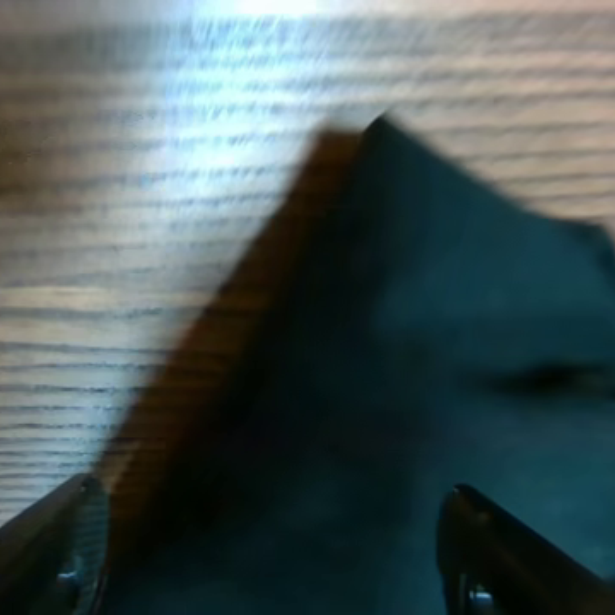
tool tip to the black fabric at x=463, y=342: 8.7 centimetres.
